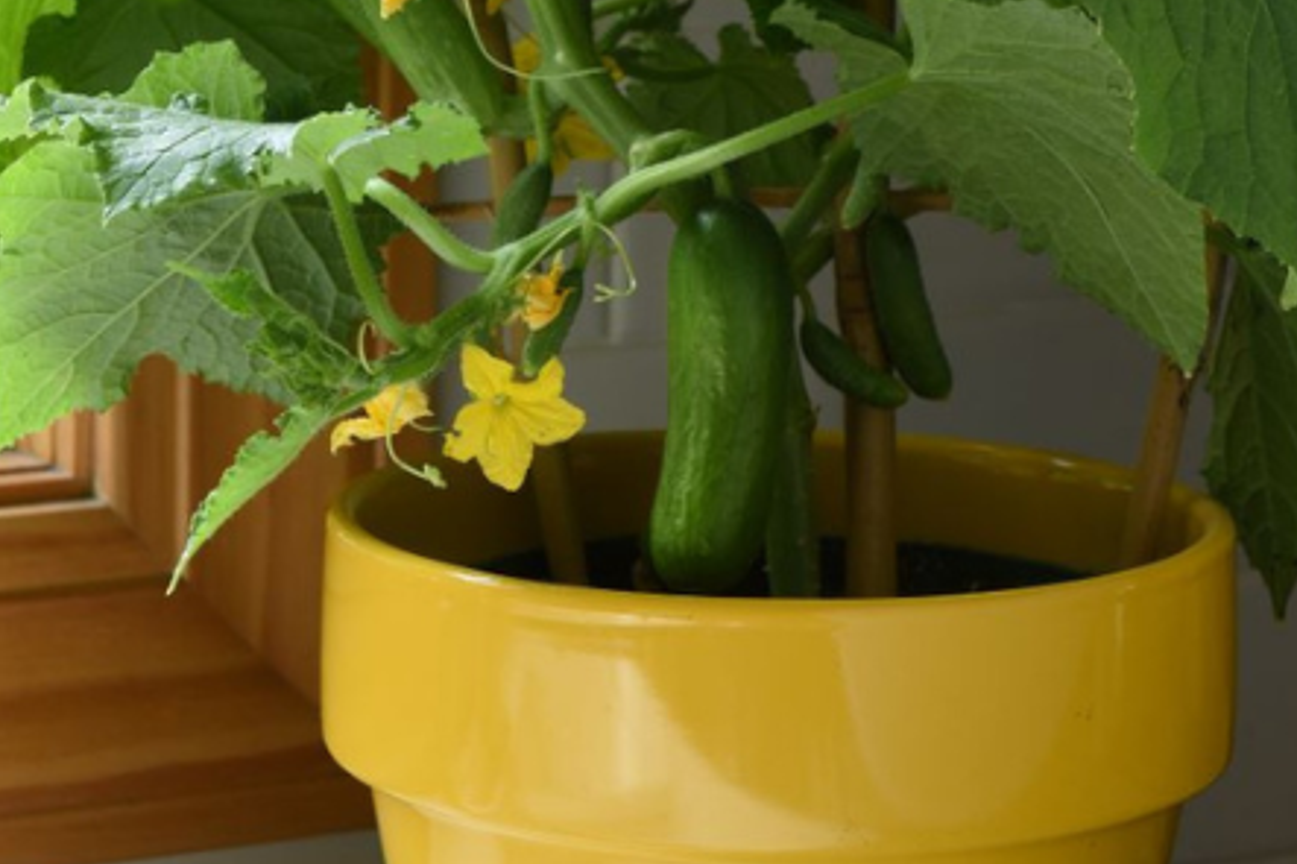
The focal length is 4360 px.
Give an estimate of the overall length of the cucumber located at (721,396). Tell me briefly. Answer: Measured end to end, the cucumber located at (721,396) is approximately 0.10 metres.
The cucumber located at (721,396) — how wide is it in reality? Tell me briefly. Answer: The breadth of the cucumber located at (721,396) is about 0.03 metres.
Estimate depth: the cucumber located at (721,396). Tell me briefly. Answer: Relative to the camera, the cucumber located at (721,396) sits at a depth of 1.16 metres.
